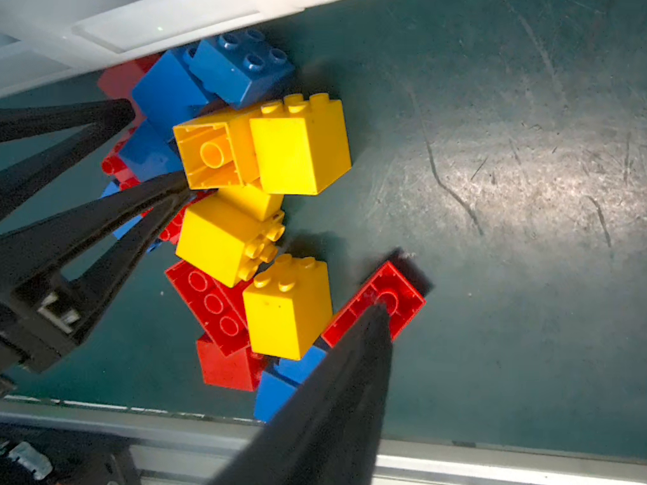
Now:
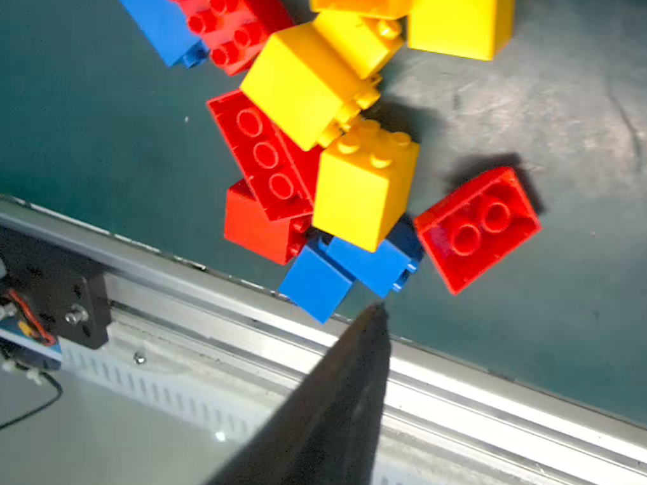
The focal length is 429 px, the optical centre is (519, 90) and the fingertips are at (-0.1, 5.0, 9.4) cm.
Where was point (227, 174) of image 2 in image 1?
[195, 329]
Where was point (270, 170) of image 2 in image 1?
[219, 315]
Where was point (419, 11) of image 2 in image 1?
[264, 172]
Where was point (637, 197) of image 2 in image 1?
[489, 255]
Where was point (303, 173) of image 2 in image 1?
[240, 311]
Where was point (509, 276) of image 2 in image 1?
[422, 350]
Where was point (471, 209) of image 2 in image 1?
[367, 303]
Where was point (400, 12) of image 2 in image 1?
[252, 177]
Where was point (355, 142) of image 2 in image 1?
[269, 276]
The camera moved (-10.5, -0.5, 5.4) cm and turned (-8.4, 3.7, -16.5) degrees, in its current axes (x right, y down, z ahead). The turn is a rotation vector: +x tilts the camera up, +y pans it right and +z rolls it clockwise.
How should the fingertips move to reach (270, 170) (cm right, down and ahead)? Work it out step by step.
In image 1: (219, 315)
Lens distortion: small
With the camera's turn undone = (219, 315) rotated by (8.4, -3.7, 16.5) degrees = (149, 154)
Disparity in x = 149 − 270 = -121 px
Pixels from centre = 149 − 519 = -370 px
Depth = (focal length × move right − pixels from centre × move ahead) / disparity = (429 × (-10.5) − (-370) × 5.4) / (-121) = (-4504.5 − (-1998)) / (-121) = -2506.5 / (-121) = 20.7 cm
Right of the camera ≈ -12.0 cm
Down from the camera ≈ 3.7 cm
From the fingertips = (right, down, depth) − fingertips = (-12.0, 3.7, 20.7) − (-0.1, 5.0, 9.4) = (-11.9, -1.3, 11.3) cm
Would the fingertips close on that exact spot? no
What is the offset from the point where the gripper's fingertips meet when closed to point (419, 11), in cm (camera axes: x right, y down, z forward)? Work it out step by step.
In image 1: (264, 172)
Lens distortion: small
With the camera's turn undone = (264, 172) rotated by (8.4, -3.7, 16.5) degrees = (222, 29)
Disparity in x = 222 − 419 = -197 px
Pixels from centre = 222 − 519 = -297 px
Depth = (focal length × move right − pixels from centre × move ahead) / disparity = (429 × (-10.5) − (-297) × 5.4) / (-197) = (-4504.5 − (-1603.8)) / (-197) = -2900.7 / (-197) = 14.7 cm
Right of the camera ≈ -3.4 cm
Down from the camera ≈ -2.5 cm
From the fingertips = (right, down, depth) − fingertips = (-3.4, -2.5, 14.7) − (-0.1, 5.0, 9.4) = (-3.3, -7.5, 5.3) cm
Would the fingertips close on that exact spot? no
